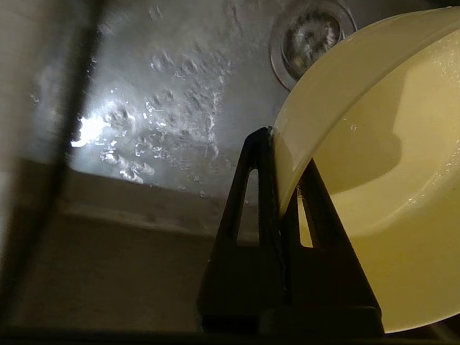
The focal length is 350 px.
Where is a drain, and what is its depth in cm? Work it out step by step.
Position in the image: (314, 24)
Edge pixels: (272, 64), (338, 3)
Size in pixels = sqrt((338 - 272)^2 + (64 - 3)^2) = 90 px
Physical size: about 10.7 cm
Depth = focal length * physical size / size in pixels = 350 * 10.7 / 90 = 41.6 cm
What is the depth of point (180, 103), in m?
0.402
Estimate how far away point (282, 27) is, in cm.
40.7
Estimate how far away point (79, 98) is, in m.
0.364
